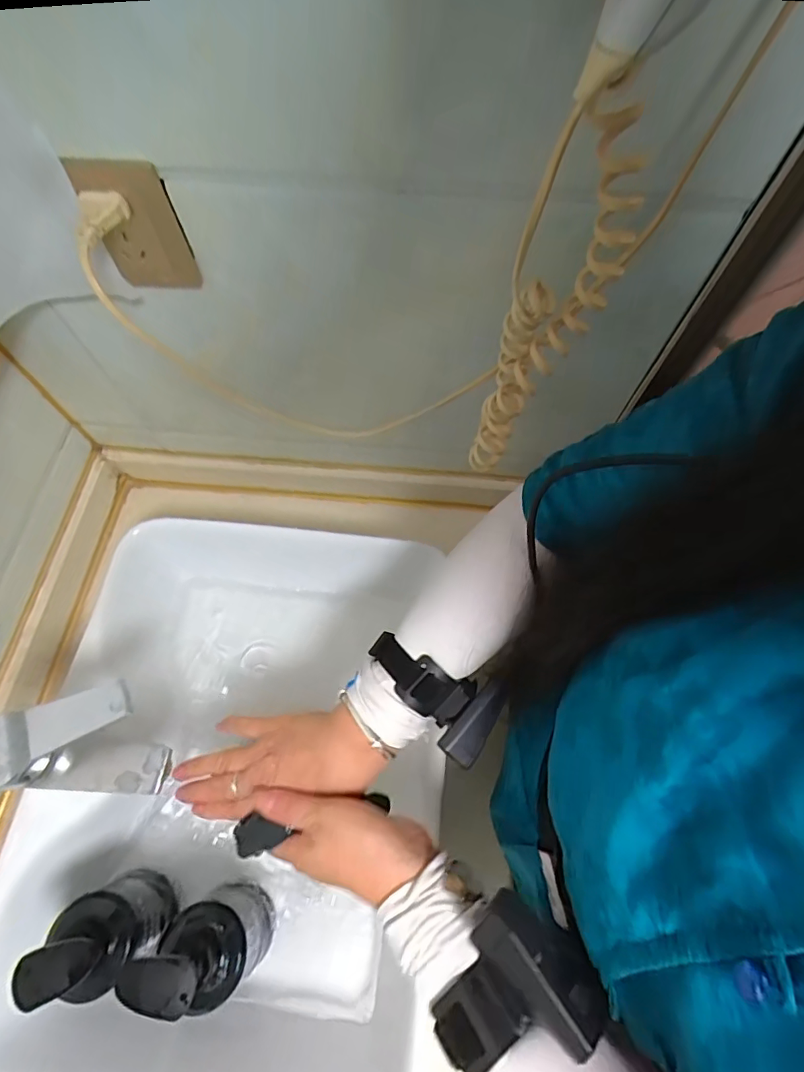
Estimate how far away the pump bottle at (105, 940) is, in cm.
39.5
